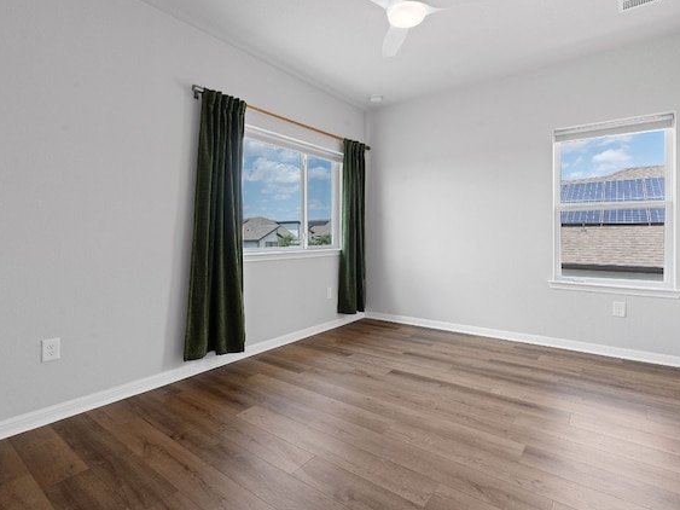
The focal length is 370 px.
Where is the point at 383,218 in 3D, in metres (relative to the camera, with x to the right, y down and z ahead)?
(0.53, -0.45, 4.52)

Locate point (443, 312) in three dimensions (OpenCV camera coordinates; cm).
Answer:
(114, 63, 408)

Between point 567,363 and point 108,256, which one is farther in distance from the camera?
point 567,363

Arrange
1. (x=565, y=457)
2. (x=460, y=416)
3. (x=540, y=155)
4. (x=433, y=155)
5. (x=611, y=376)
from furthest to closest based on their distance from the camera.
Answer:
(x=433, y=155), (x=540, y=155), (x=611, y=376), (x=460, y=416), (x=565, y=457)

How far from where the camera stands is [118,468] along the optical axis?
167cm

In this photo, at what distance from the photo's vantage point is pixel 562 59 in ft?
10.8

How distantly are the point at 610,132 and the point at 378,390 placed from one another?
115 inches

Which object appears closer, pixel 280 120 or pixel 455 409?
pixel 455 409

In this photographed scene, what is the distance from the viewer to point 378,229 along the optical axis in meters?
4.56

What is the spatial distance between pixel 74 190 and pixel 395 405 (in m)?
2.29

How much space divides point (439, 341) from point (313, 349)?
1234 millimetres

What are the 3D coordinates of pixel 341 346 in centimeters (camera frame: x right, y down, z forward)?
(1, 86, 352)

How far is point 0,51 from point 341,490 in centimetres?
268

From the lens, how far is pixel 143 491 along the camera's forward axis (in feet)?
4.99

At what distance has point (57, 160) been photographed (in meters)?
2.12

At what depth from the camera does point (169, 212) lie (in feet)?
8.71

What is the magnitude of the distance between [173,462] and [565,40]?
3.90 meters

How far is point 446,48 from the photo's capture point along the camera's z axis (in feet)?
10.1

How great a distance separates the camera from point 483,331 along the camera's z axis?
3.81 metres

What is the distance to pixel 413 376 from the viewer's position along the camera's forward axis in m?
2.75

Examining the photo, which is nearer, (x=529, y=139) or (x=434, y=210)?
(x=529, y=139)

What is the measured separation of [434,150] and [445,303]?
169cm

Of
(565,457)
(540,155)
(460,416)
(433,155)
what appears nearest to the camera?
(565,457)
